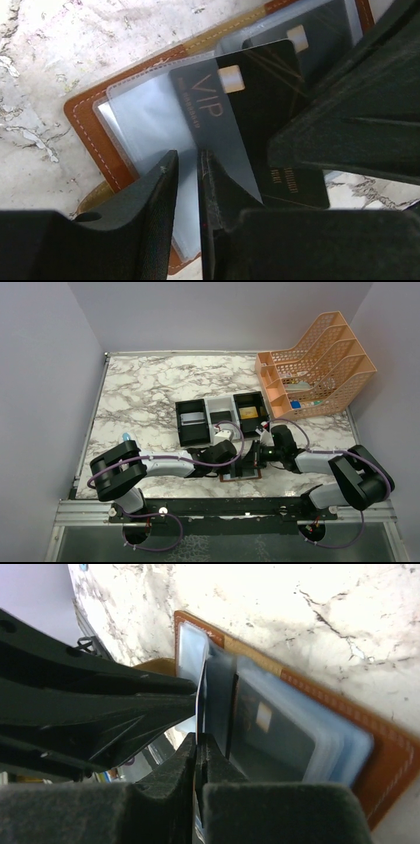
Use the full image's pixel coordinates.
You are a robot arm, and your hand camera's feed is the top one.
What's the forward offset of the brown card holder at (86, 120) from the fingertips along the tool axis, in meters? 0.005 meters
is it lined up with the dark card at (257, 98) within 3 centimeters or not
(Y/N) N
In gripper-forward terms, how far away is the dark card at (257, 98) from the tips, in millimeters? 11 millimeters
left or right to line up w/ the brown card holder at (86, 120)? left
